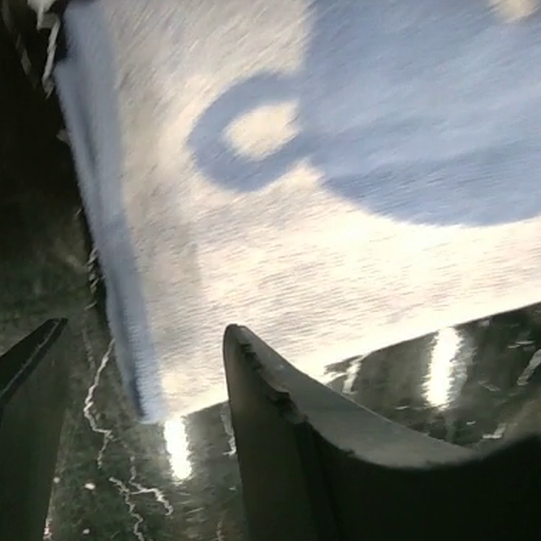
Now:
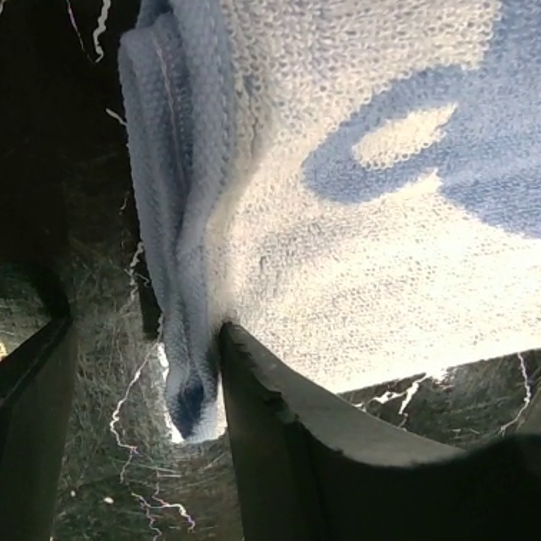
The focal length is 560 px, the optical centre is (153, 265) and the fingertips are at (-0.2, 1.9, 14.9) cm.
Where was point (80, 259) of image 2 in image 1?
[46, 258]
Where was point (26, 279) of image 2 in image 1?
[3, 277]
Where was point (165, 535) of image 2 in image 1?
[145, 522]
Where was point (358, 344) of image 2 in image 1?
[293, 326]
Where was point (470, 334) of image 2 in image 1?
[387, 312]
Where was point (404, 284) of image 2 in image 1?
[316, 268]
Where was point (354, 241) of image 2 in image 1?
[261, 229]
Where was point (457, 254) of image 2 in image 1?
[356, 239]
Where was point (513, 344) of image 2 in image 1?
[427, 320]
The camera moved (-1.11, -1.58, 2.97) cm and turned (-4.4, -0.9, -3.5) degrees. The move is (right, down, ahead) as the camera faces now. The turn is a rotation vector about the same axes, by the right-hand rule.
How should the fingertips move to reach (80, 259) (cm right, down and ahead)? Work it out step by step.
In image 1: (46, 258)
Lens distortion: small
Without the rotation = (46, 258) rotated by (4.4, 0.9, 3.5) degrees = (57, 209)
Disparity in y = 209 - 259 = -50 px
Pixels from centre = 209 - 265 = -56 px
Depth = (focal length * move down - pixels from centre * move ahead) / disparity = (560 * (-1.58) - (-56) * 2.97) / (-50) = (-884.8 - (-166.32)) / (-50) = -718.48 / (-50) = 14.4 cm
Right of the camera = (x - centre x) * depth / focal length = (80 - 153) * 14.4 / 560 = -1.9 cm
Down from the camera = (y - centre y) * depth / focal length = (259 - 265) * 14.4 / 560 = -0.2 cm
Offset = (right, down, depth) - fingertips = (-1.9, -0.2, 14.4) - (-0.2, 1.9, 14.9) = (-1.7, -2.1, -0.5) cm
Between the fingers? maybe
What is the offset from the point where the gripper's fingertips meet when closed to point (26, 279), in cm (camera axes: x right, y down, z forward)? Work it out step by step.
In image 1: (3, 277)
Lens distortion: small
Without the rotation = (3, 277) rotated by (4.4, 0.9, 3.5) degrees = (13, 225)
Disparity in y = 225 - 279 = -54 px
Pixels from centre = 225 - 265 = -40 px
Depth = (focal length * move down - pixels from centre * move ahead) / disparity = (560 * (-1.58) - (-40) * 2.97) / (-54) = (-884.8 - (-118.8)) / (-54) = -766 / (-54) = 14.2 cm
Right of the camera = (x - centre x) * depth / focal length = (26 - 153) * 14.2 / 560 = -3.2 cm
Down from the camera = (y - centre y) * depth / focal length = (279 - 265) * 14.2 / 560 = 0.4 cm
Offset = (right, down, depth) - fingertips = (-3.2, 0.4, 14.2) - (-0.2, 1.9, 14.9) = (-3.0, -1.5, -0.7) cm
Between the fingers? maybe
